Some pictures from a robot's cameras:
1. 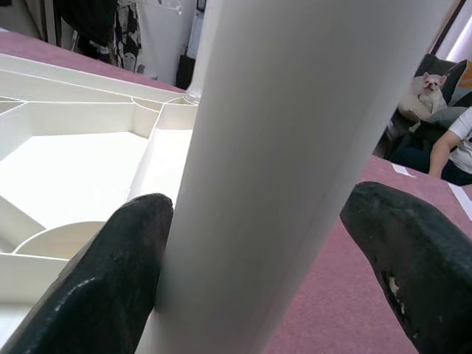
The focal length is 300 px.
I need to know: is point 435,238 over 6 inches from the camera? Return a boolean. false
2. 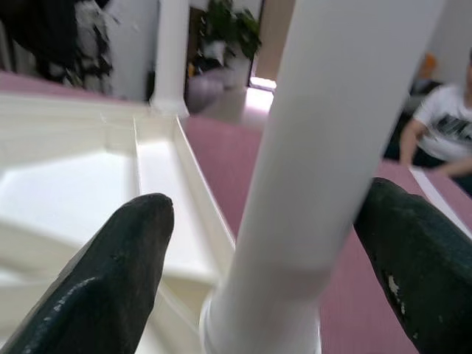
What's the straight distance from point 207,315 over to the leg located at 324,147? 3.1 inches
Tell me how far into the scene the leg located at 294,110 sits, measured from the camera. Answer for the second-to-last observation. 2.1 inches
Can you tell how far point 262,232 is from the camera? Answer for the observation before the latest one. 2.4 inches
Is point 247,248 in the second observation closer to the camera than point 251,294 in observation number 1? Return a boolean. false
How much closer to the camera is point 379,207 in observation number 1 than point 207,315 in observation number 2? 1.3 inches
